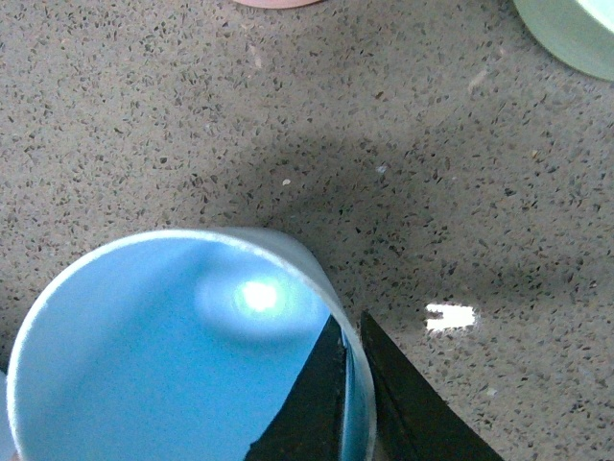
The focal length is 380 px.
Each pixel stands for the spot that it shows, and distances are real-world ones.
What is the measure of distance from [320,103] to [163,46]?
0.228 ft

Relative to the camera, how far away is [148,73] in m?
0.156

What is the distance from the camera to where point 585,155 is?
0.443 ft

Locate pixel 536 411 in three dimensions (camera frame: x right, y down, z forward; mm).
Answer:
(87, 67, 144)

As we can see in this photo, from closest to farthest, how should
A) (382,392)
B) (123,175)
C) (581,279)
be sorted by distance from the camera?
(382,392) → (581,279) → (123,175)

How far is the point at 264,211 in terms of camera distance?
152mm

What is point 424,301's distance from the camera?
0.481 feet

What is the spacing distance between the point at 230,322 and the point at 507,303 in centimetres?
10.6

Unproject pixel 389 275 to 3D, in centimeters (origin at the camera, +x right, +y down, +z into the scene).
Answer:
(3.1, 1.5, 14.8)

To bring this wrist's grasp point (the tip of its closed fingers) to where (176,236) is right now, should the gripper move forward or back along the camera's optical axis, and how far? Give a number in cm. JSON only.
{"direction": "back", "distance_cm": 3.1}

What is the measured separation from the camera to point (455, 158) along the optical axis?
0.141 metres

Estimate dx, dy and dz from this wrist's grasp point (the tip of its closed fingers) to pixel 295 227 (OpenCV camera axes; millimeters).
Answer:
(-12, -26, 51)

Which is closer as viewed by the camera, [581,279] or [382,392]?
[382,392]

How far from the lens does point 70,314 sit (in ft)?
0.264

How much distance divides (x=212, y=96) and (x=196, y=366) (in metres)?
0.104

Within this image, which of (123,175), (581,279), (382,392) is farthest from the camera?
(123,175)

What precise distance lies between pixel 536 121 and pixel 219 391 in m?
0.148

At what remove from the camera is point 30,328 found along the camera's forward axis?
0.231ft

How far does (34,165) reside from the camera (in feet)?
0.547

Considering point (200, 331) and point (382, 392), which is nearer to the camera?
point (382, 392)

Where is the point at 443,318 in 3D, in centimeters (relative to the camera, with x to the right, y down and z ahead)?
(5.2, 3.2, 14.6)

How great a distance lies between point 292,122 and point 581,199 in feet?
0.361

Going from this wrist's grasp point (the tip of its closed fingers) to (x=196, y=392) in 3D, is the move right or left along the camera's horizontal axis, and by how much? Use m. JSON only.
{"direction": "left", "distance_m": 0.044}

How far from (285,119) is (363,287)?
7.2 cm

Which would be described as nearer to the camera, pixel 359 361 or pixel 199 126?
pixel 359 361

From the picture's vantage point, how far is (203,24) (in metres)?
0.151

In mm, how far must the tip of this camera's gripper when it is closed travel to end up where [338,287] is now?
50
